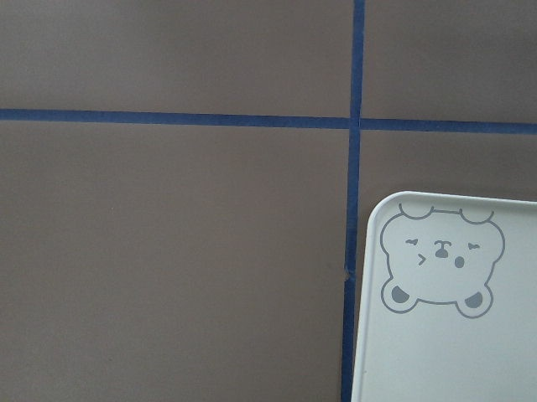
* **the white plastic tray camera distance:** 14in
